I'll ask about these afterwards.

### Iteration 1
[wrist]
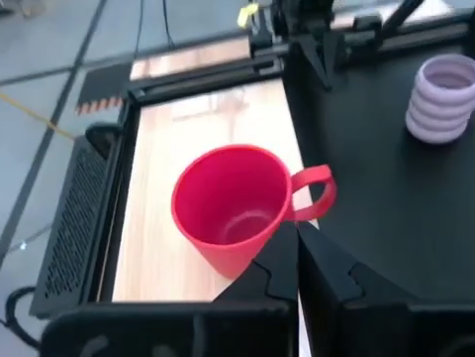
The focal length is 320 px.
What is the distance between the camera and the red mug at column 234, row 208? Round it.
Close to 29 cm.
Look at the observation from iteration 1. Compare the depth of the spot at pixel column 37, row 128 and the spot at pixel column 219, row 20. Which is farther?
The spot at pixel column 219, row 20, it's more distant.
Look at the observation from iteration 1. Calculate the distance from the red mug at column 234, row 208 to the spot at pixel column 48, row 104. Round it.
approx 253 cm

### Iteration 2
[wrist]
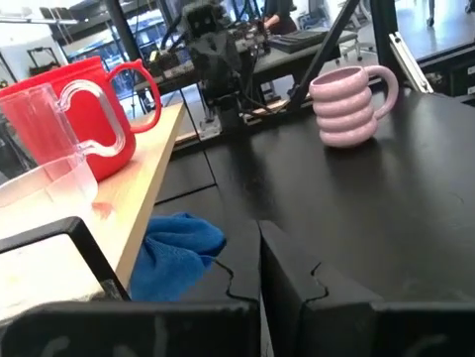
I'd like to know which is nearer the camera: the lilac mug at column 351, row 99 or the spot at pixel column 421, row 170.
The spot at pixel column 421, row 170 is in front.
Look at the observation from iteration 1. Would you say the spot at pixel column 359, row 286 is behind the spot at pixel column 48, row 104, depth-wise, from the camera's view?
Nope
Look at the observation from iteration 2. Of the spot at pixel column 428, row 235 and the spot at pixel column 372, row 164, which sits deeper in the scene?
I think the spot at pixel column 372, row 164.
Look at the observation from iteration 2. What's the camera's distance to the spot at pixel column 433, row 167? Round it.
Roughly 39 cm from the viewpoint.
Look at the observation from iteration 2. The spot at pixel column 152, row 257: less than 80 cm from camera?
Yep
